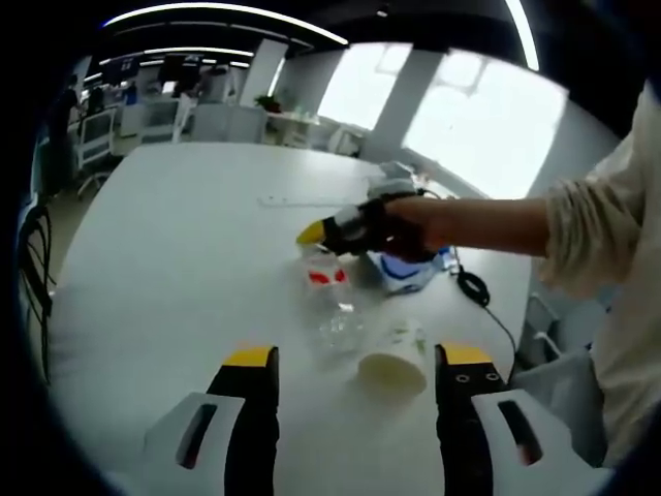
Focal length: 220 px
Q1. I want to know how far the point at <318, 266> is from the camera. (Unit: centimetres)
A1. Roughly 27.4 centimeters

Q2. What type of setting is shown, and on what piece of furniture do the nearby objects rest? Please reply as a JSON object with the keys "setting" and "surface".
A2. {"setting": "office", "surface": "table"}

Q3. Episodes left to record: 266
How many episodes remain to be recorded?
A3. There are 266 episodes left to record.

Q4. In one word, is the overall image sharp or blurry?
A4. Blurry

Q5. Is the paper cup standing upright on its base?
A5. No, it is not.

